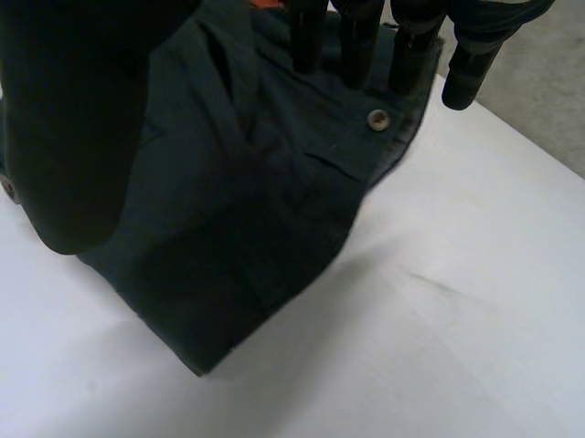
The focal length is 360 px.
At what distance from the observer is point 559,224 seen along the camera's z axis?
0.417 meters

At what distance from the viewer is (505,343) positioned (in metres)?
0.249

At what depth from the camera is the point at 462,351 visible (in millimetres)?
231

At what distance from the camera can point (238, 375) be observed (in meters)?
0.172

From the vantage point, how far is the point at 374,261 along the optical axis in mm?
260

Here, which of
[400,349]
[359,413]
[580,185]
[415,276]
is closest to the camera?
[359,413]

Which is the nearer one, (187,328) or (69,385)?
(69,385)

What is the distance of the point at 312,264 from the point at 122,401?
12.9 centimetres

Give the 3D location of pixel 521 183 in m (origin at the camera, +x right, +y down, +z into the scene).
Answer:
(0.300, -0.042, 0.462)

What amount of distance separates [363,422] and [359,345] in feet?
0.137

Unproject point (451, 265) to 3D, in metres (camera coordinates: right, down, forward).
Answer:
(0.129, 0.040, 0.287)

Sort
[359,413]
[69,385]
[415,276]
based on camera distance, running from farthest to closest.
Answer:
[415,276]
[359,413]
[69,385]

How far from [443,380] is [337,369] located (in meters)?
0.070

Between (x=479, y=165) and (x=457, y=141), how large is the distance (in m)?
0.049

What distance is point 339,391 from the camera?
0.599ft

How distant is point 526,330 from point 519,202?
0.675 feet

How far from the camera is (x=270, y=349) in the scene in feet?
0.611

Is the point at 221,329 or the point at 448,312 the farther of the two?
the point at 448,312

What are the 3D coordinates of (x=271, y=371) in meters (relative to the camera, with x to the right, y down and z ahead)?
(-0.009, 0.078, 0.179)

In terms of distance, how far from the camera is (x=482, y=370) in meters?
0.226

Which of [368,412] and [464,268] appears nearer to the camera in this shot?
[368,412]

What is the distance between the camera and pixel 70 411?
0.472 ft

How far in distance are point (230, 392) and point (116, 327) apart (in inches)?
2.46
